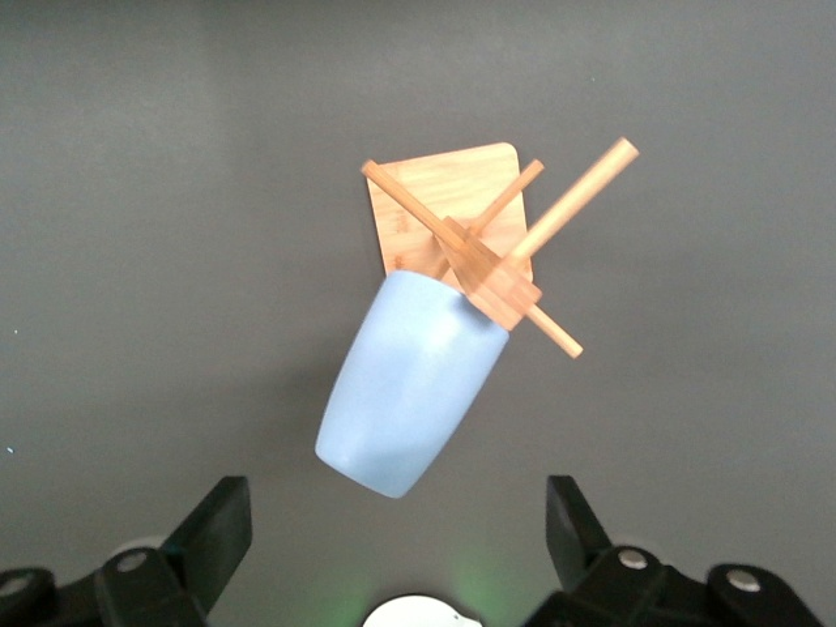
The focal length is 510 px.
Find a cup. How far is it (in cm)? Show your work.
Location: (425, 352)
Edge pixels: (354, 478), (456, 290)
Apparent size = √((456 − 354)² + (478 − 290)²) = 214 px
Real size ≈ 10.7 cm
Distance from the camera = focal length × real size ÷ apparent size = 510 × 10.7 ÷ 214 = 25.5 cm
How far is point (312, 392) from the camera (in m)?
0.600
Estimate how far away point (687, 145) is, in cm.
54.9
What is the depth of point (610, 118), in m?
0.540
